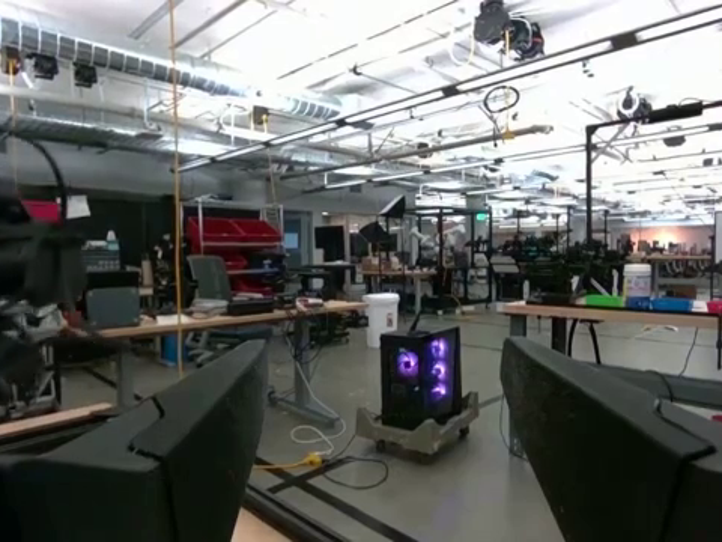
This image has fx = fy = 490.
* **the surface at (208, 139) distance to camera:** 4744 mm.
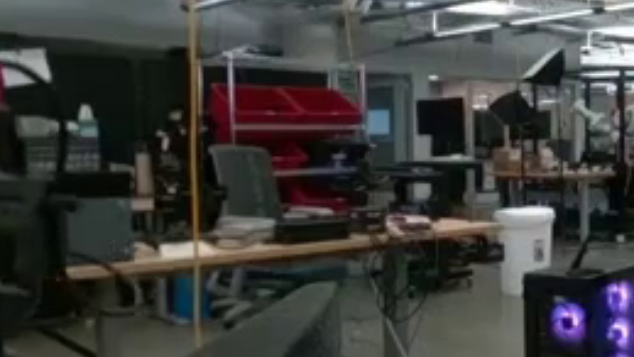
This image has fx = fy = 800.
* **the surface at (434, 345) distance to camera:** 3530 mm.
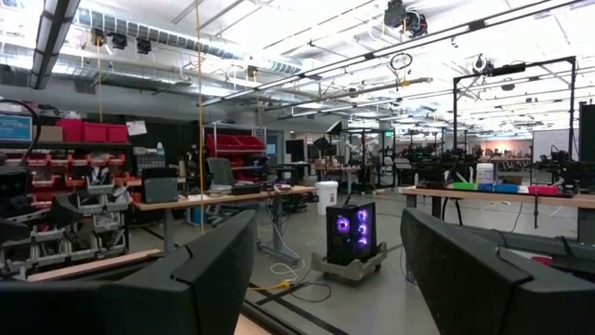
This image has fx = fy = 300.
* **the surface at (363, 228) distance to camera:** 2449 mm.
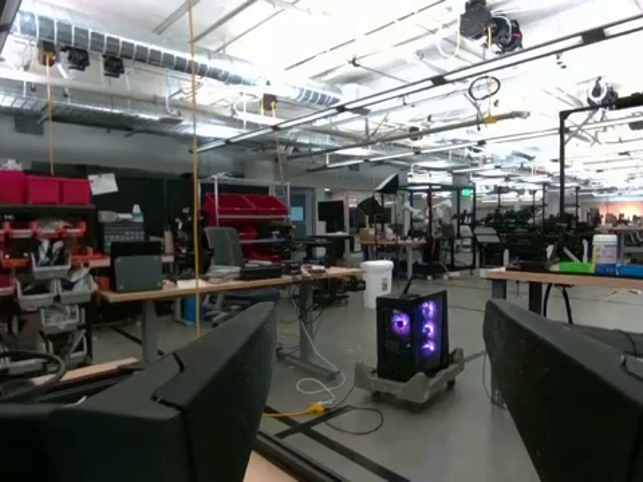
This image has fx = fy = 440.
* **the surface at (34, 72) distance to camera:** 3580 mm.
